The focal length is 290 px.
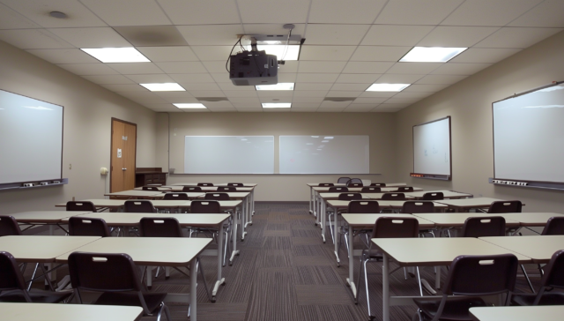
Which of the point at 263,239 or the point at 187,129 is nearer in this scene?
the point at 263,239

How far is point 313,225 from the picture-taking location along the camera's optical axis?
570 centimetres

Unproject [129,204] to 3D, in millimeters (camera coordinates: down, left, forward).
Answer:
(512, 1794, 3355)

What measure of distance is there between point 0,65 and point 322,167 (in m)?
7.30

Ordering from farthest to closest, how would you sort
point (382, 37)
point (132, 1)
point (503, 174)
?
1. point (503, 174)
2. point (382, 37)
3. point (132, 1)

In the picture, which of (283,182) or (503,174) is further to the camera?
(283,182)

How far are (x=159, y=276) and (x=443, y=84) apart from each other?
610cm

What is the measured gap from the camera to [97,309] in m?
1.06

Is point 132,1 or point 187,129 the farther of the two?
point 187,129

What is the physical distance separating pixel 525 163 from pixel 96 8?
5812mm

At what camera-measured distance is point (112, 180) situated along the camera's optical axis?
6.41 meters

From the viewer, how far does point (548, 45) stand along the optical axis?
3760mm

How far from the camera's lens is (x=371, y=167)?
8.96m

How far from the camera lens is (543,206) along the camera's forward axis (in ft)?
12.8

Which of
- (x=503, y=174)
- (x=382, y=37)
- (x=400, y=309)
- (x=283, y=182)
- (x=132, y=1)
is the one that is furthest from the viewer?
(x=283, y=182)

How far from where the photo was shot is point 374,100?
7.27 meters

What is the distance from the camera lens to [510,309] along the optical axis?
3.44ft

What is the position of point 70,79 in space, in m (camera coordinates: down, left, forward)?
(-1.47, 3.85, 5.20)

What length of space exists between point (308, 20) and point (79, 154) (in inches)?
194

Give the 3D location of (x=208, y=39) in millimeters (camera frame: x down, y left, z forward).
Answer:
(-1593, 968, 3760)

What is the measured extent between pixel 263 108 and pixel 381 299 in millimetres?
6541

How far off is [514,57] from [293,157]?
18.8ft

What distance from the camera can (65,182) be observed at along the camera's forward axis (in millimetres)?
5031
